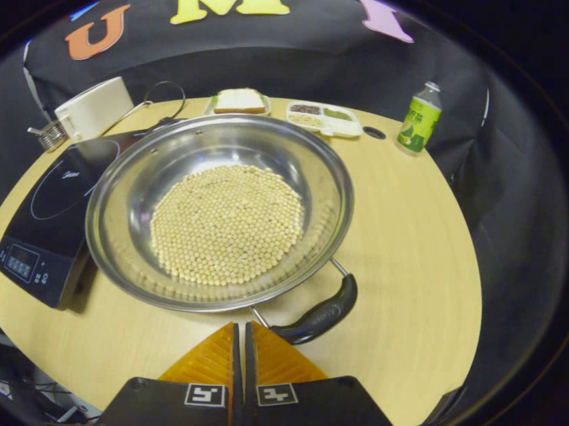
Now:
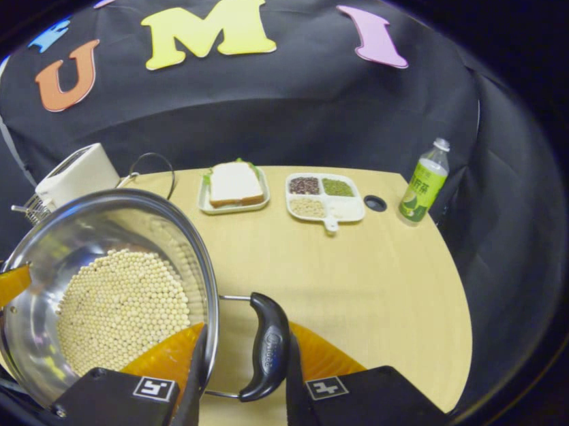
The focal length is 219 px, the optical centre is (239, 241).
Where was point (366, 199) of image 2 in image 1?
[366, 128]
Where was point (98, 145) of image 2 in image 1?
[117, 78]
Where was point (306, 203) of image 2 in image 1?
[305, 119]
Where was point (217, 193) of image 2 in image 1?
[221, 104]
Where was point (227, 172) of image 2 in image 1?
[233, 93]
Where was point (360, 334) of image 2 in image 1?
[353, 223]
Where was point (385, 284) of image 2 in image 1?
[380, 187]
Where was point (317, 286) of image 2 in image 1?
hidden
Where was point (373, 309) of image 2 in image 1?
[367, 204]
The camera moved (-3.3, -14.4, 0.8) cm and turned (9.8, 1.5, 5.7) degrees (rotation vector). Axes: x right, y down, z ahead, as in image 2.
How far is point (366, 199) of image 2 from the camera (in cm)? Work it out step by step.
Same point in image 1: (366, 128)
Lens distortion: too large to triangulate
Depth by eye: about 42.4 cm
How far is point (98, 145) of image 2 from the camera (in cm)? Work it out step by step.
Same point in image 1: (117, 78)
Lens distortion: too large to triangulate
Depth by eye: about 46.3 cm
